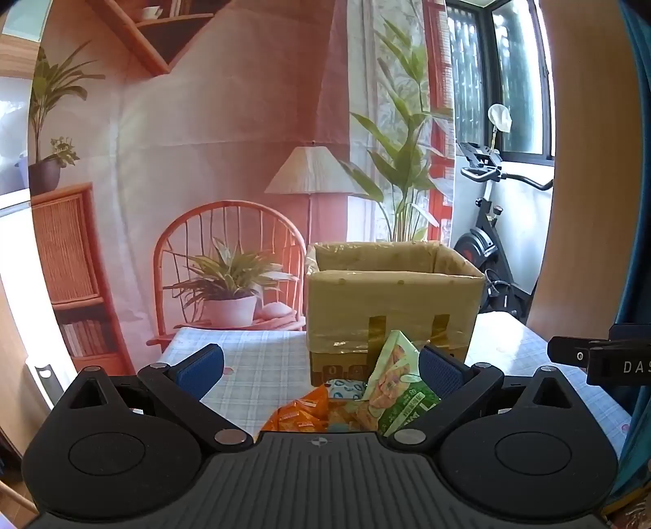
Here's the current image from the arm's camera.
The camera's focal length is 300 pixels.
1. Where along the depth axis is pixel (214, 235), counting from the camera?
68.8 cm
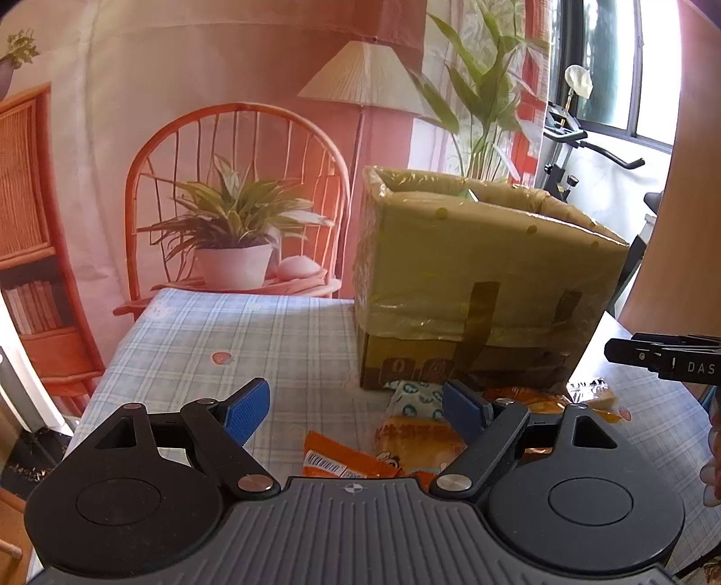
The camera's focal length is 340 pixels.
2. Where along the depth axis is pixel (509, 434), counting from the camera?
7.6 cm
